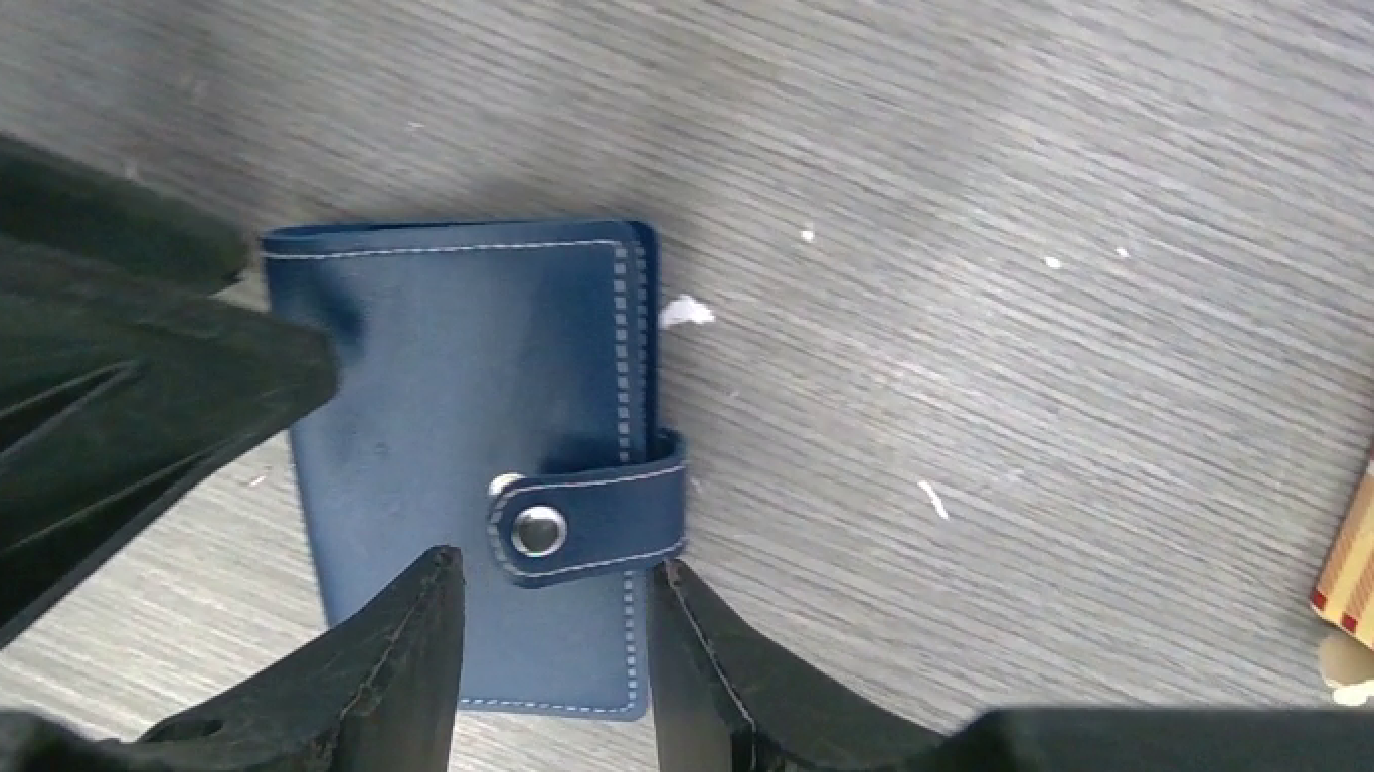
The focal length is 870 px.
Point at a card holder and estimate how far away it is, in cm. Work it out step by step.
Pixel: (485, 445)
Edge pixels: (299, 482), (684, 461)
Size in pixels = √((684 - 299)² + (482 - 461)²) = 386 px
Actual size ≈ 7.9 cm
Depth = focal length · actual size / size in pixels = 870 · 7.9 / 386 = 17.8 cm
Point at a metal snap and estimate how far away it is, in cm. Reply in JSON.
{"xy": [538, 527], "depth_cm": 16.3}
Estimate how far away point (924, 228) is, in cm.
16.0
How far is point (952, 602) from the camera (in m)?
0.189
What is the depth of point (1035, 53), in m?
0.146
